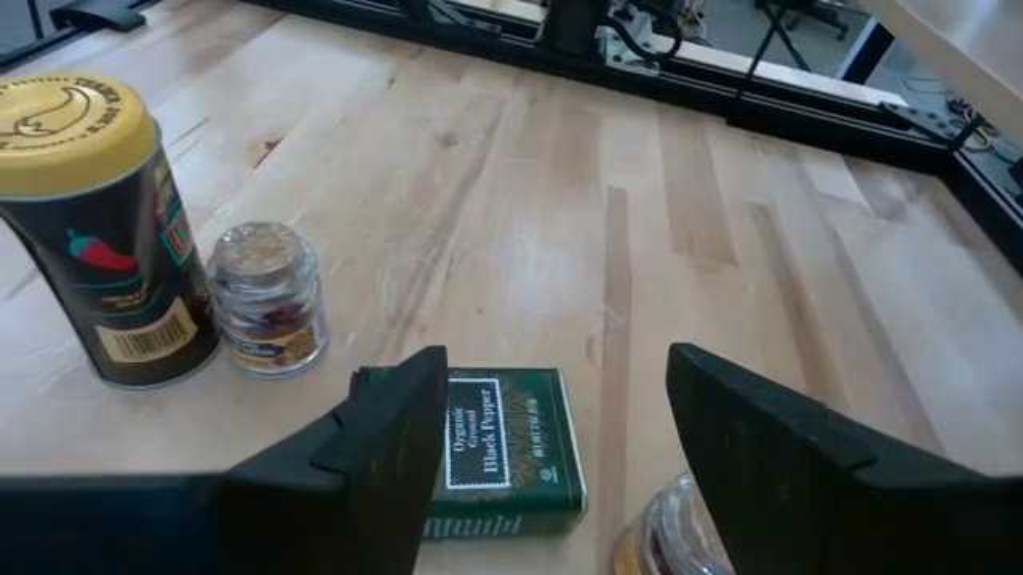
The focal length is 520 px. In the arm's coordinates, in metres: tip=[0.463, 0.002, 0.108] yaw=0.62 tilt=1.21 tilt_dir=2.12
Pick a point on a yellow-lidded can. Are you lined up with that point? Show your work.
Yellow-lidded can: at (96, 240)
Where the gripper would land if it went straight down: (483, 566)
Error right in the image ≈ -0.131 m
Error up in the image ≈ 0.054 m
Image right, in the arm's axes = (cos(yaw), sin(yaw)) = (cos(0.62), sin(0.62)) = (0.814, 0.581)
Image up, in the arm's axes = (-sin(yaw), cos(yaw)) = (-0.581, 0.814)
Move = error right * image right + error up * image up = -0.131 * (0.814, 0.581) + 0.054 * (-0.581, 0.814) = (-0.138, -0.032) m
New position = tip + move = (0.463, 0.002) + (-0.138, -0.032) = (0.325, -0.030) m
Length of the move = sqrt((-0.138)^2 + (-0.032)^2) = 0.142 m
Lined up (within 0.02 m)? 0.142 >= 0.02, so no
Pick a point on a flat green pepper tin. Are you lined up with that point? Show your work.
Flat green pepper tin: at (497, 456)
Where the gripper would land if it went straight down: (483, 566)
Error right in the image ≈ 0.000 m
Error up in the image ≈ 0.024 m
Image right, in the arm's axes = (cos(yaw), sin(yaw)) = (cos(0.62), sin(0.62)) = (0.814, 0.581)
Image up, in the arm's axes = (-sin(yaw), cos(yaw)) = (-0.581, 0.814)
Move = error right * image right + error up * image up = 0.000 * (0.814, 0.581) + 0.024 * (-0.581, 0.814) = (-0.014, 0.020) m
New position = tip + move = (0.463, 0.002) + (-0.014, 0.020) = (0.449, 0.022) m
Length of the move = sqrt((-0.014)^2 + 0.020^2) = 0.024 m
Lined up (within 0.02 m)? 0.024 >= 0.02, so no
